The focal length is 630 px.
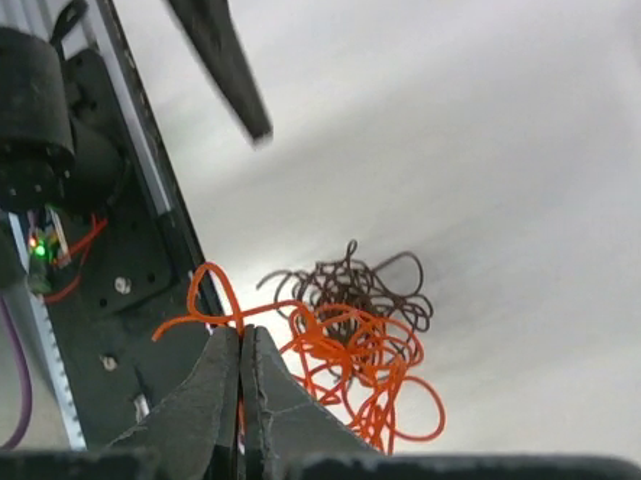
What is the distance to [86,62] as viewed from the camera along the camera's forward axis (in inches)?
17.76

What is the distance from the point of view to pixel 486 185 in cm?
37.1

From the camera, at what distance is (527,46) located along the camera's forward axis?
381mm

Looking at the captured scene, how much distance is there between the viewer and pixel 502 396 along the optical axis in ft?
1.139

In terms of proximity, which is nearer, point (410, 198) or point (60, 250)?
point (410, 198)

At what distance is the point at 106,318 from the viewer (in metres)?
0.411

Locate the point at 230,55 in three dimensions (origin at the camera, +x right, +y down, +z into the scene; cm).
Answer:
(-1.7, -3.4, 11.7)

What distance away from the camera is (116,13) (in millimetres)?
471

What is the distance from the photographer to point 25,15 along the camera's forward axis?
1.594 ft

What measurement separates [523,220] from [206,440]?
0.313m

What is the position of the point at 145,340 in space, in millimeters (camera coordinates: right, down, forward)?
(-116, 67, 402)

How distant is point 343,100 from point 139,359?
214mm

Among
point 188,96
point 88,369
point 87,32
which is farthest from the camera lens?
point 87,32

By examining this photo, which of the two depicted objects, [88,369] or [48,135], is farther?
[88,369]

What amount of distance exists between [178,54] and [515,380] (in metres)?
0.308

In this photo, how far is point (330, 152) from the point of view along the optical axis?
15.72 inches

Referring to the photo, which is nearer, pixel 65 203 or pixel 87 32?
pixel 65 203

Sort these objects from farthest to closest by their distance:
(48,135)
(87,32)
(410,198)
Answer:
(87,32) → (410,198) → (48,135)

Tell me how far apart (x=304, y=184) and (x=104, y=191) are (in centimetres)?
13.3

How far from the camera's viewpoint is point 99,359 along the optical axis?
0.405 m

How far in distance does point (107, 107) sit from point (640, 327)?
360 millimetres

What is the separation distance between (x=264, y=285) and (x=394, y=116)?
0.131 metres

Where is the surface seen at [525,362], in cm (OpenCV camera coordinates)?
(10.9, 6.6, 34.7)
